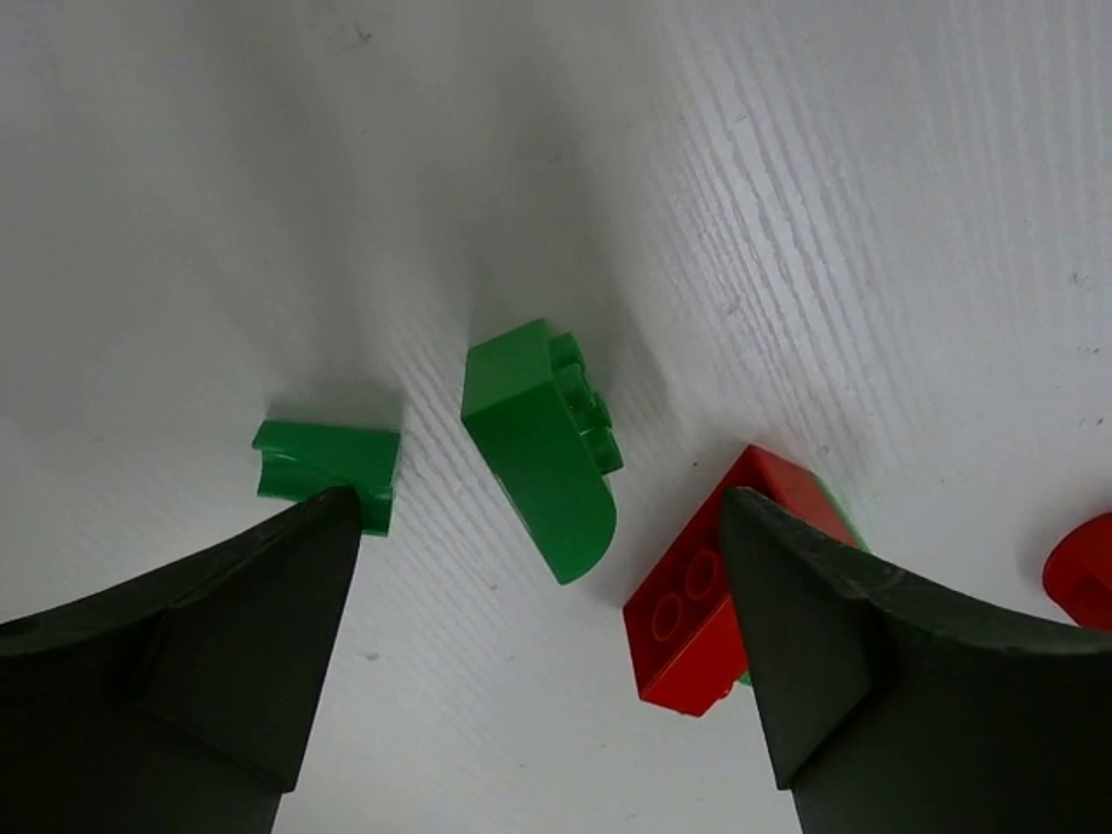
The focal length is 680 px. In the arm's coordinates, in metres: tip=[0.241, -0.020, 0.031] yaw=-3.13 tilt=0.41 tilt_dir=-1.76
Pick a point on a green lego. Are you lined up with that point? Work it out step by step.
Green lego: at (536, 435)
Where the gripper would land: (534, 500)
Gap right in the picture: about 0.000 m
Gap up in the picture: about 0.022 m
Picture right, in the arm's axes = (cos(yaw), sin(yaw)) = (cos(-3.13), sin(-3.13)) = (-1.000, -0.012)
Picture up, in the arm's axes = (-sin(yaw), cos(yaw)) = (0.012, -1.000)
Move = gap right * picture right + gap up * picture up = 0.000 * (-1.000, -0.012) + 0.022 * (0.012, -1.000) = (0.000, -0.022) m
Target = tip + move = (0.241, -0.020) + (0.000, -0.022) = (0.241, -0.042) m
Distance to move = sqrt(0.000^2 + (-0.022)^2) = 0.022 m
Lined up (within 0.02 m)? 0.022 >= 0.02, so no
